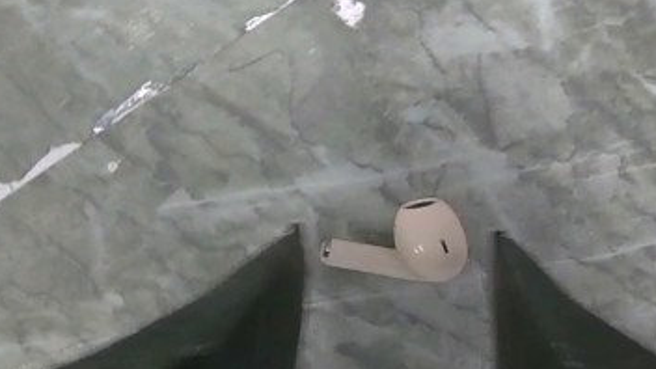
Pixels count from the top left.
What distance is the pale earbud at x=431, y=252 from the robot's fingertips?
1.3 cm
